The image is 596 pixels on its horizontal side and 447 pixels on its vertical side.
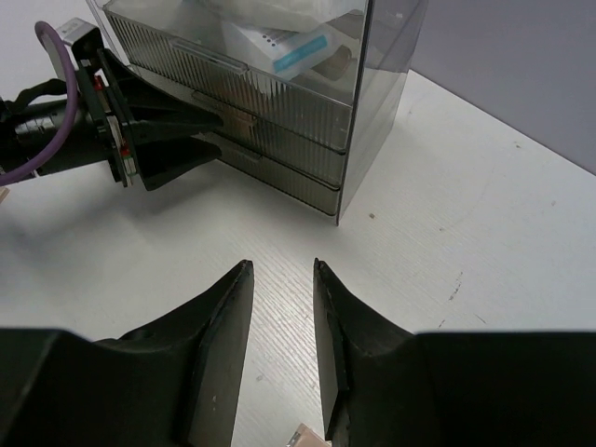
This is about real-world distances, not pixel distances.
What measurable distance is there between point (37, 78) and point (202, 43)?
1.212 ft

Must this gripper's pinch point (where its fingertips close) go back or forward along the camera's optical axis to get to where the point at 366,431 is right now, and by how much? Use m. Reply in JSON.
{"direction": "back", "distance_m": 0.091}

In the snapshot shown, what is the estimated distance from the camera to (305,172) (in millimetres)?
351

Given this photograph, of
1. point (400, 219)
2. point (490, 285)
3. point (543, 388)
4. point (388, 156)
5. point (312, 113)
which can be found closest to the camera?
point (543, 388)

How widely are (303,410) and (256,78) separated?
0.273 m

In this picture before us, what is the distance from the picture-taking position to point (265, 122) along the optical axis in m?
0.323

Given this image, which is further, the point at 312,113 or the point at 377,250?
the point at 377,250

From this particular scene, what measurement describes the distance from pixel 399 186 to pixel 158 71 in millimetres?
275

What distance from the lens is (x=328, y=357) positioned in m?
0.087

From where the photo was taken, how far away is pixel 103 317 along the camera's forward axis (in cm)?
34.6

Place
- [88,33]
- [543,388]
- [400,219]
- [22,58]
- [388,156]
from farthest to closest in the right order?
[22,58] > [388,156] > [400,219] > [88,33] > [543,388]

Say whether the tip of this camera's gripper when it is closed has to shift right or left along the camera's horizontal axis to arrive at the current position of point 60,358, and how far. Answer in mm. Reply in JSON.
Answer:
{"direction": "left", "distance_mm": 16}

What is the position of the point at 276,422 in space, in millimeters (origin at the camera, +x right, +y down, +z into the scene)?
(-19, 161, 302)

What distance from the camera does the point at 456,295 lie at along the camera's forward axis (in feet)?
1.147

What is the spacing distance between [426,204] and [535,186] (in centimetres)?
12.8

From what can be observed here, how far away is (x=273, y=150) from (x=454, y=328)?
23.9cm

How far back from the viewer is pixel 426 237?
14.92 inches

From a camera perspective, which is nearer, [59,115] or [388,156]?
[59,115]

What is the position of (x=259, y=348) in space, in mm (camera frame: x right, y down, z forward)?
(-35, 108, 330)

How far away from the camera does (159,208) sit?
0.403 m

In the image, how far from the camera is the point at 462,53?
17.19 inches

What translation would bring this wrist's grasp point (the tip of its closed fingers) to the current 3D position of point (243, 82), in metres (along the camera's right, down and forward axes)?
(-0.038, -0.136, 0.146)

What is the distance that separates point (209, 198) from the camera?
1.336ft

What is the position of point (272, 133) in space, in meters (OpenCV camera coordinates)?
(-0.024, -0.087, 0.332)

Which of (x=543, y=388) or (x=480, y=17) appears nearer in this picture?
(x=543, y=388)

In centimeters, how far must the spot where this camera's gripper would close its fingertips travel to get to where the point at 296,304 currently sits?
20.7

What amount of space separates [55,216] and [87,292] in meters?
0.106
